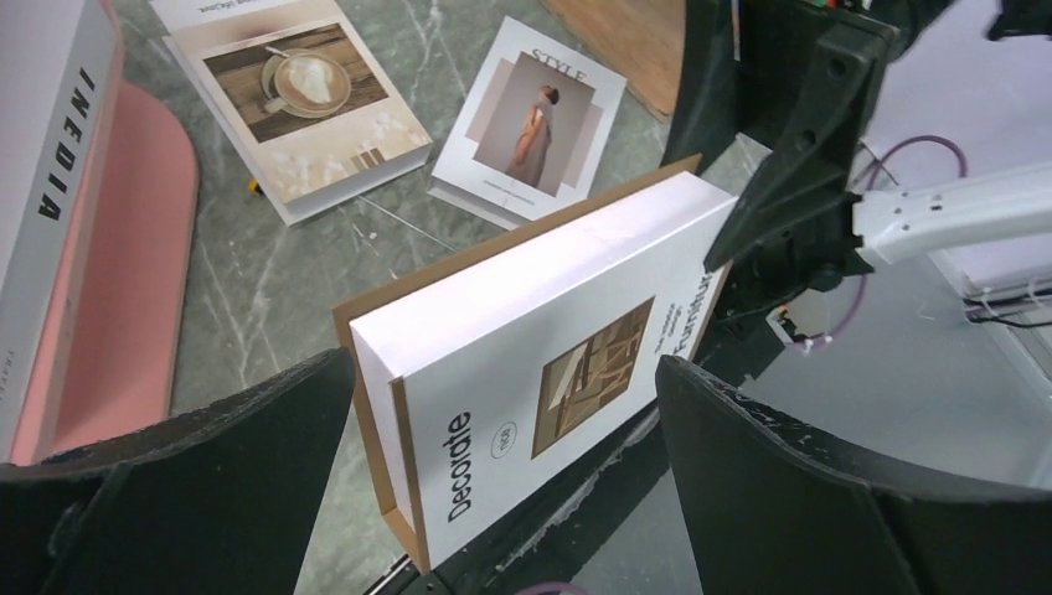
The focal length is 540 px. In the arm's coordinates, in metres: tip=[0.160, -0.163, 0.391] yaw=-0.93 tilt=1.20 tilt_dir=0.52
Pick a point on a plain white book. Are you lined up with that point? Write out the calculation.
Plain white book: pixel (494, 325)
Where the gripper would land, going straight down: (465, 386)
Error right in the picture ≈ 0.007 m
Error up in the picture ≈ 0.021 m
Picture right, in the arm's axes = (cos(yaw), sin(yaw)) = (cos(-0.93), sin(-0.93)) = (0.598, -0.802)
Picture up, in the arm's axes = (-sin(yaw), cos(yaw)) = (0.802, 0.598)
Move = error right × picture right + error up × picture up = 0.007 × (0.598, -0.802) + 0.021 × (0.802, 0.598) = (0.021, 0.007) m
New position = tip + move = (0.160, -0.163) + (0.021, 0.007) = (0.181, -0.156) m
Length of the move = √(0.021² + 0.007²) = 0.022 m
Lined up (within 0.02 m)? 0.022 ≥ 0.02, so no
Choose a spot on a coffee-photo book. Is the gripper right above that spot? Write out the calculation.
Coffee-photo book: pixel (326, 133)
Where the gripper would land, going straight down: (465, 386)
Error right in the picture ≈ -0.087 m
Error up in the picture ≈ 0.260 m
Picture right, in the arm's axes = (cos(yaw), sin(yaw)) = (cos(-0.93), sin(-0.93)) = (0.598, -0.802)
Picture up, in the arm's axes = (-sin(yaw), cos(yaw)) = (0.802, 0.598)
Move = error right × picture right + error up × picture up = -0.087 × (0.598, -0.802) + 0.260 × (0.802, 0.598) = (0.156, 0.225) m
New position = tip + move = (0.160, -0.163) + (0.156, 0.225) = (0.316, 0.062) m
Length of the move = √(0.156² + 0.225²) = 0.274 m
Lined up (within 0.02 m)? 0.274 ≥ 0.02, so no
